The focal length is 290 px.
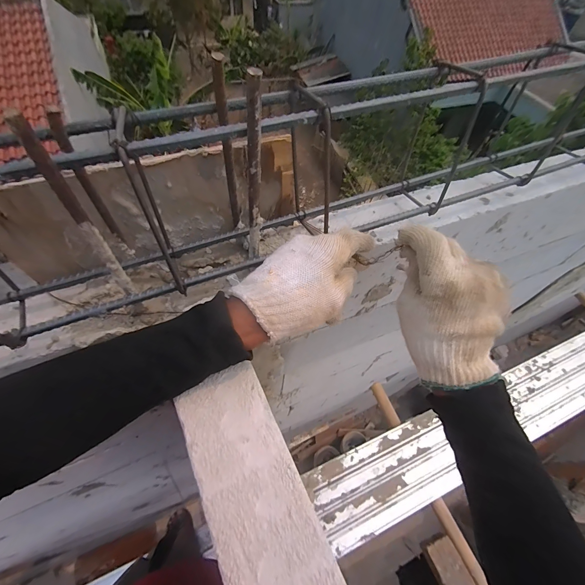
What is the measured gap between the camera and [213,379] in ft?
0.87

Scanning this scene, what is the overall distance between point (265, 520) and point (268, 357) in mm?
290

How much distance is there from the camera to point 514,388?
1546 millimetres

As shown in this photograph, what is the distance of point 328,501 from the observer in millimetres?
1230

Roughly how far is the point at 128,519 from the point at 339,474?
116.4cm

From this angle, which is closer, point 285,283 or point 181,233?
point 285,283

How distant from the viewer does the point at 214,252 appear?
1.187ft

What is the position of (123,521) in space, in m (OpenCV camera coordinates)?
(-0.883, 1.194, 1.511)

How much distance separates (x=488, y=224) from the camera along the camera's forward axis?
441 millimetres

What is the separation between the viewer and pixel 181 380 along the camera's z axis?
240mm

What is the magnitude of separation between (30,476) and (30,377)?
0.08m

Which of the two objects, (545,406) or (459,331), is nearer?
(459,331)

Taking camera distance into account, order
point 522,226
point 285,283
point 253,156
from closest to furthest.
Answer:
point 253,156, point 285,283, point 522,226

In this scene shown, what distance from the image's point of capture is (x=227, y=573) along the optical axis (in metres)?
0.20

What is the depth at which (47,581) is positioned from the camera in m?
1.64

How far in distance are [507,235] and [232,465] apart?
1.840ft

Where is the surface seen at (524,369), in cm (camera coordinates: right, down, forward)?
(128.8, 42.9, 161.1)

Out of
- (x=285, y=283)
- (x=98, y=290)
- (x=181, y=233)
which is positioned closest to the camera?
(x=285, y=283)

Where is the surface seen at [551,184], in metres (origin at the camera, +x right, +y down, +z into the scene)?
(0.402, -0.168, 0.450)

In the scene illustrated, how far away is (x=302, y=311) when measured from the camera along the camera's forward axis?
23.8 cm

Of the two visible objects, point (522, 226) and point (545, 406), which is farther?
point (545, 406)

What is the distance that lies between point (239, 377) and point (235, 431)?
0.04m

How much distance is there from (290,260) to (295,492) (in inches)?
7.26
